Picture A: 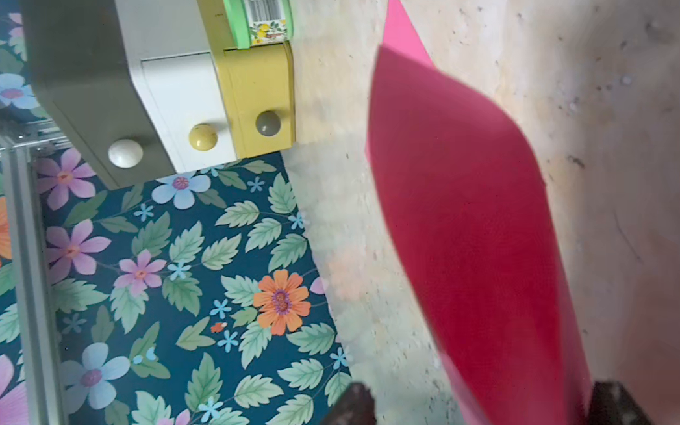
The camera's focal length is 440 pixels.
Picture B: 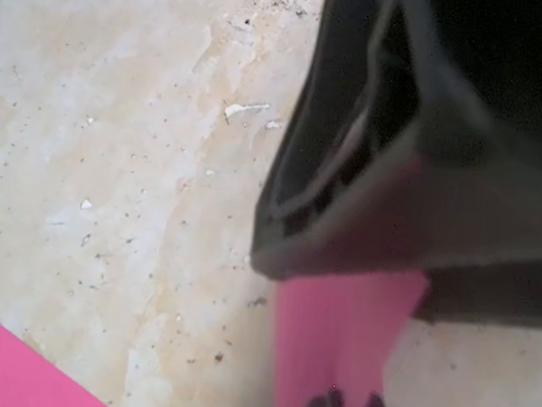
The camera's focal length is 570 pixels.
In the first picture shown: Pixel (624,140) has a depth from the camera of 0.095 meters.
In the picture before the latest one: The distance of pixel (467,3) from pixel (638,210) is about 0.092 meters.
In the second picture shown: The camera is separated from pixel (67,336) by 0.226 meters.
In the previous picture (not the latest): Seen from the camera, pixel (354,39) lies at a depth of 0.284 meters.
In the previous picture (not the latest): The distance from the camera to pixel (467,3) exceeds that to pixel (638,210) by 0.050 meters.
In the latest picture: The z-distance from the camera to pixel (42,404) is 0.218 meters.
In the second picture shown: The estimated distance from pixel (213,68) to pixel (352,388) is 0.146 meters.
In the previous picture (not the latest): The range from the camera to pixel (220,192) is 0.913 meters.
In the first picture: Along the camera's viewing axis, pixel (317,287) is 0.882 meters out.
